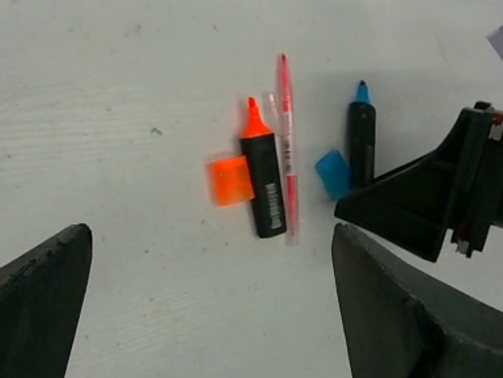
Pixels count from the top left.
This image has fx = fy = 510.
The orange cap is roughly 29 millimeters across.
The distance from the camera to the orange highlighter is 363 millimeters.
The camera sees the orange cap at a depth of 352 millimeters.
